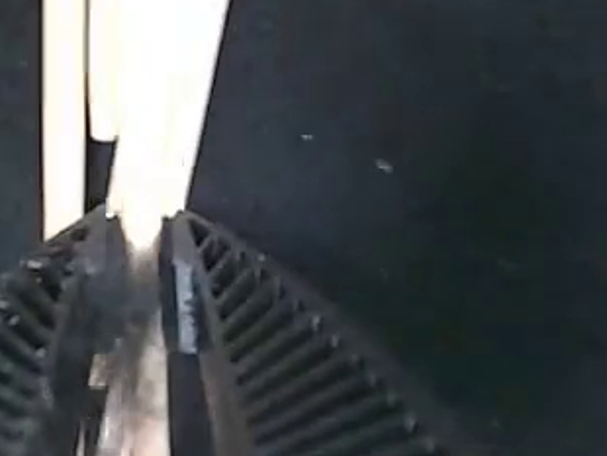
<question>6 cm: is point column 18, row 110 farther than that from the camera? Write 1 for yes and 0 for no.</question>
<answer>1</answer>
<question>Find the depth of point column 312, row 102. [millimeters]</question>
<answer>Point column 312, row 102 sits about 131 mm away.</answer>
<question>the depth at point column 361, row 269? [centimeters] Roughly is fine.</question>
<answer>14 cm or so.</answer>
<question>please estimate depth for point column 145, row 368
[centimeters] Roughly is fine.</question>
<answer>The depth is 14 cm.</answer>
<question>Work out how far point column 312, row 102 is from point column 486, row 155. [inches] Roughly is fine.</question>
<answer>I get 1 in.</answer>
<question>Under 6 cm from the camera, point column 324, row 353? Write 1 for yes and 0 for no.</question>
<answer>0</answer>
